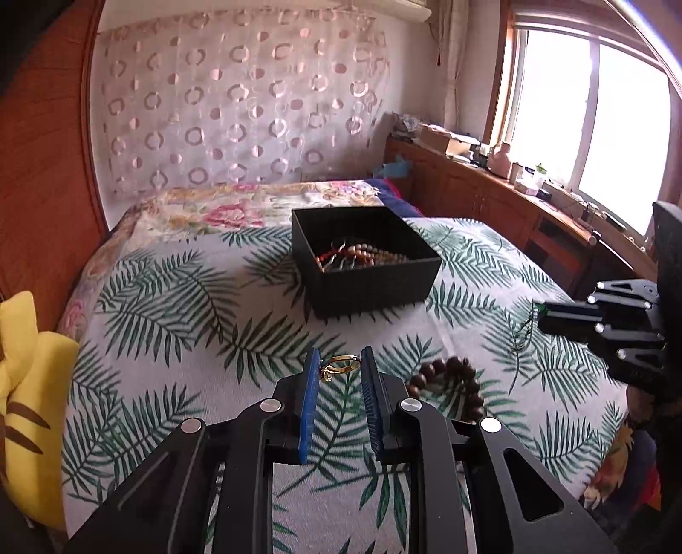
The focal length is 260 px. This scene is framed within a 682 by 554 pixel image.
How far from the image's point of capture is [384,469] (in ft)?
0.477

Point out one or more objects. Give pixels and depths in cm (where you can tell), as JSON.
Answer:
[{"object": "gold ring", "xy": [340, 365]}, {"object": "tablecloth", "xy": [179, 307], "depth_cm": 23.5}]

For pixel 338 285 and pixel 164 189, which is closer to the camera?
pixel 338 285

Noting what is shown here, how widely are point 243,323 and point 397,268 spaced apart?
15.0 cm

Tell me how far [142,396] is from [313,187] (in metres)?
1.351

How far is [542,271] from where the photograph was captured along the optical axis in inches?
14.65

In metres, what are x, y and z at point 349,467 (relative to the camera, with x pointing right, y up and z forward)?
(0.006, -0.118, 0.145)

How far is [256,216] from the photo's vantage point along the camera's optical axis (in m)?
1.030

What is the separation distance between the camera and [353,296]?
23.8 cm

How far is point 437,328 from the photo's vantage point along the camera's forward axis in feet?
0.829

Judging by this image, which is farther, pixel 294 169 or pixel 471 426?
pixel 294 169

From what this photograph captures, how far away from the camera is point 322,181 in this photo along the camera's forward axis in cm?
209.1

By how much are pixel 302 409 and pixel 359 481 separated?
0.108 metres

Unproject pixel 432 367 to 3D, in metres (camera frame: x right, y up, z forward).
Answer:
(0.075, -0.064, 0.201)

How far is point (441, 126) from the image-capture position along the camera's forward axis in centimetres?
173.0

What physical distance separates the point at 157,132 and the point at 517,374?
2.237 meters

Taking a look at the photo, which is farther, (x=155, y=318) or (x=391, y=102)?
(x=391, y=102)

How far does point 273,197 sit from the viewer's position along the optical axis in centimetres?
121.1
